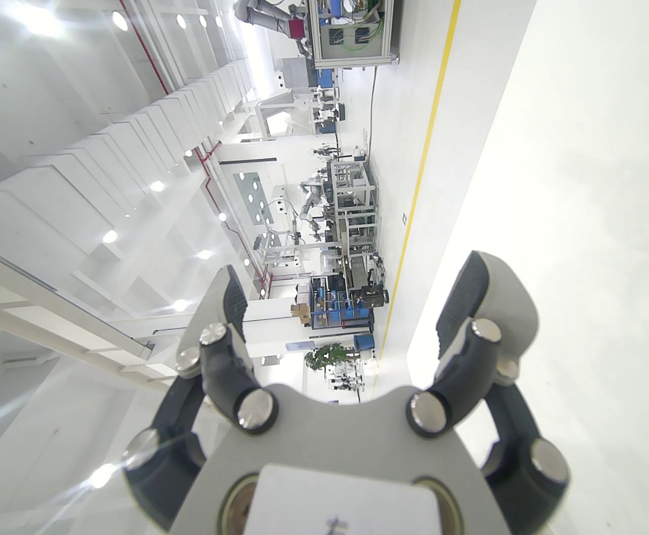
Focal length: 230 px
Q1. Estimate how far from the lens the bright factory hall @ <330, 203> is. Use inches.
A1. 165.9 in

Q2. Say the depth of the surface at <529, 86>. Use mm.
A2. 244 mm

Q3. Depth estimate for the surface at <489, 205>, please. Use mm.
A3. 322 mm

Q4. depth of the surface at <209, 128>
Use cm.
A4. 497.4 cm

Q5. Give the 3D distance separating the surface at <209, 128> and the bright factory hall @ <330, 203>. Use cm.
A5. 335.4 cm

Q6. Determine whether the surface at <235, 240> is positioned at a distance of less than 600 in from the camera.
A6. Yes

